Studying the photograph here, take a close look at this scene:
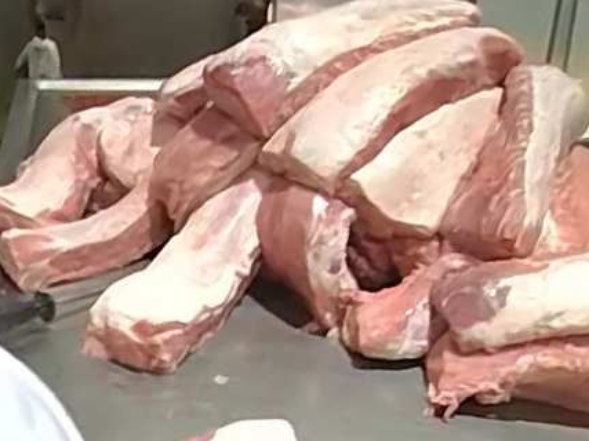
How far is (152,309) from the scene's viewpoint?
923 millimetres

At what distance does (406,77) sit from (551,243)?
0.296 m

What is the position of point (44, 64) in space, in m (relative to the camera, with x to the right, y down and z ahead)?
(-0.802, -0.503, 2.533)

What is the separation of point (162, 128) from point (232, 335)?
17.77 inches

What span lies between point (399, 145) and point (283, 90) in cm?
17.7

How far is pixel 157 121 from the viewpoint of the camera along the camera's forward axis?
1.316m

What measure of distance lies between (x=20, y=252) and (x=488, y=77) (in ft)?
2.378

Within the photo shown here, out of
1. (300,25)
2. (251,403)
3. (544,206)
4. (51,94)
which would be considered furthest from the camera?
(51,94)

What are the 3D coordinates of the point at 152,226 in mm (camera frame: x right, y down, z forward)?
(-209, 9, 1163)

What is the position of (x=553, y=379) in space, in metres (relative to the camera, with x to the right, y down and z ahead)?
(0.276, 0.169, 0.849)

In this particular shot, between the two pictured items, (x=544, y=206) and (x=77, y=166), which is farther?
(x=77, y=166)

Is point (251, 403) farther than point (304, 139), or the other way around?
point (304, 139)

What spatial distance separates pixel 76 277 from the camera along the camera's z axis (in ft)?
3.489

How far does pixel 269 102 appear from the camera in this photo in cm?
109.9

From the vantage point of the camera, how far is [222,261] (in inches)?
40.83

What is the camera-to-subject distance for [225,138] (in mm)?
1127

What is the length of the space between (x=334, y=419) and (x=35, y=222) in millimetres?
568

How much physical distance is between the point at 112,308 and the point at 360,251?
1.186ft

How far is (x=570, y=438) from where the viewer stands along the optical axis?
85.0 cm

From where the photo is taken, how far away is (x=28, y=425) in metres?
0.317

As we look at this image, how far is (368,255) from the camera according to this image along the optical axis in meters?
1.109

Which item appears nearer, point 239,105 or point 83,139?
point 239,105

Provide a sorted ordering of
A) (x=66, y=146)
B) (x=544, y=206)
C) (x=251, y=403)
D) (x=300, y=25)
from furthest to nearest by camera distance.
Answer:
(x=66, y=146)
(x=300, y=25)
(x=544, y=206)
(x=251, y=403)
